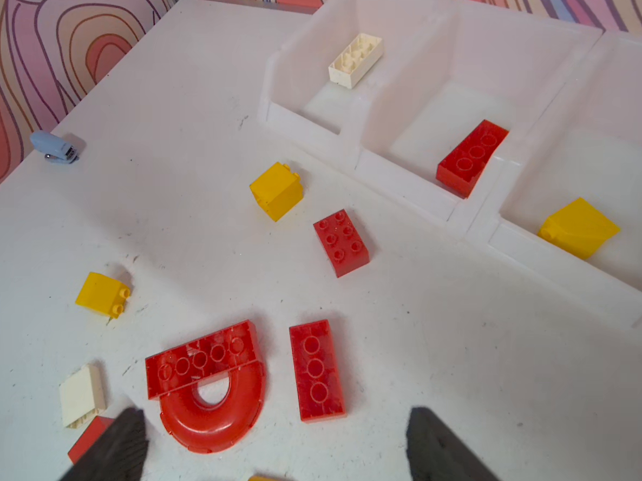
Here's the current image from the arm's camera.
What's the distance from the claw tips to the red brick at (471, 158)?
I estimate 12.0 inches.
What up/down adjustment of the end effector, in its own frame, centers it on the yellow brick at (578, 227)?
The gripper should go 1.3 inches down.
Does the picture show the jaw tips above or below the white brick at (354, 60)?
The jaw tips appear below the white brick at (354, 60) in the picture.
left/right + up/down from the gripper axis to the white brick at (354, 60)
Shift 3.7 inches to the right and 2.1 inches up.
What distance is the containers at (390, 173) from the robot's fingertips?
The containers are 10.3 inches away.
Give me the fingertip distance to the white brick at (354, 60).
Around 16.6 inches, I'd say.
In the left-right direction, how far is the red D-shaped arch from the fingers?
Looks like 2.0 inches to the left.
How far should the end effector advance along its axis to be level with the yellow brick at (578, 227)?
Approx. 6.7 inches.
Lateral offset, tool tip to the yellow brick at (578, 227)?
From here, 8.5 inches to the right.
